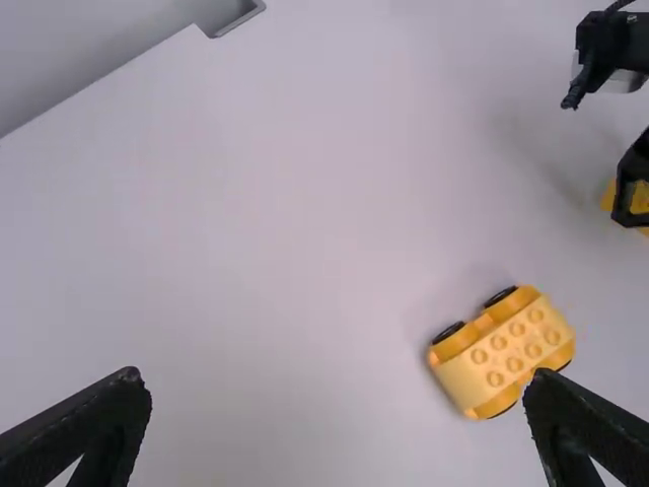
### Report the depth value at the spot at (256, 145). Answer in inches.
13.2

### Can you tell how far the spot at (66, 189) is from the camera? Answer in inches.
12.7

### Is the spot at (366, 133) farther from the camera than the spot at (172, 369), or is it the other way around?
spot at (366, 133)

